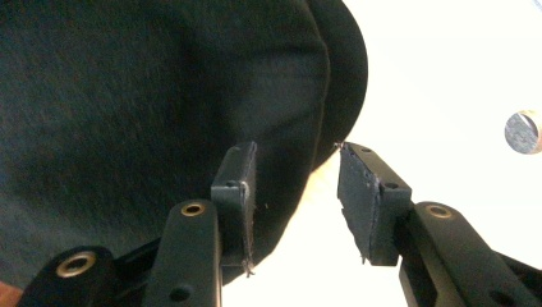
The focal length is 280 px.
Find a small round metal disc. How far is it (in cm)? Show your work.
Location: (523, 131)
Endpoints: (522, 110), (522, 152)
Size in pixels = 152 − 110 = 42 px
Actual size ≈ 4.7 cm
Distance = focal length × actual size / size in pixels = 280 × 4.7 / 42 = 31.3 cm
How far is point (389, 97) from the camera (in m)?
0.31
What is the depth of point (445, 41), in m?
0.31
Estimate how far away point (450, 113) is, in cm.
30.7
